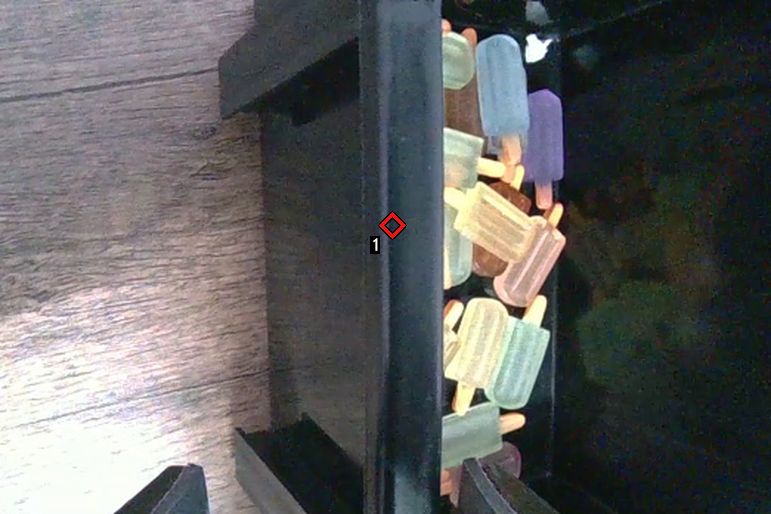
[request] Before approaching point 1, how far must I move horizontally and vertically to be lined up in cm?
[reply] Slide 1cm to the right and 5cm up.
